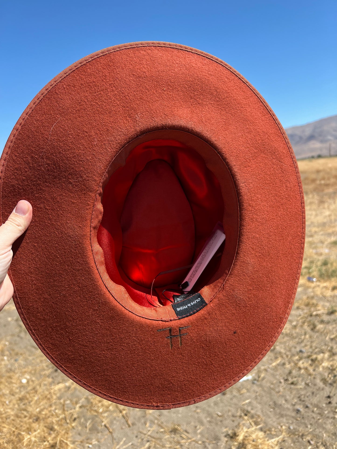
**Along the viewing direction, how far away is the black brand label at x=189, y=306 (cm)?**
45.8 centimeters

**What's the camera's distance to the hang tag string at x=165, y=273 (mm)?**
522 millimeters

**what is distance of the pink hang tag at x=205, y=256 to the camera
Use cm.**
50.3 centimeters

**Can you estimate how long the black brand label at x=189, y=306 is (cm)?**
3.3 centimeters

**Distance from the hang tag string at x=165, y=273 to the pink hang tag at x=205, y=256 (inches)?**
2.1 inches

